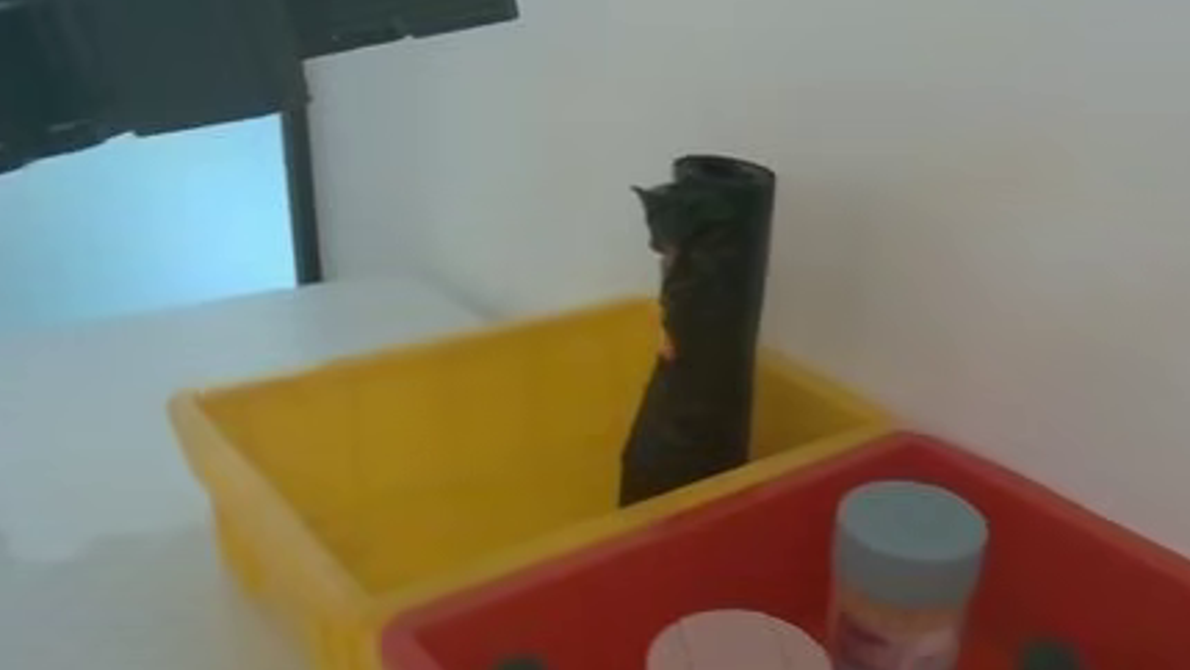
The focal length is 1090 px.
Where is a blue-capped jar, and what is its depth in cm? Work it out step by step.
Pixel: (911, 544)
Opposite edges: (833, 604), (965, 617)
Size in pixels = √((965 - 833)² + (617 - 604)²) = 133 px
Real size ≈ 4.3 cm
Depth = focal length · real size / size in pixels = 1090 · 4.3 / 133 = 35.2 cm
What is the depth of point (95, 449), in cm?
51.1
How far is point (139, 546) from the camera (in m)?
0.449
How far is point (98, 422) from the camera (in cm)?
53.4
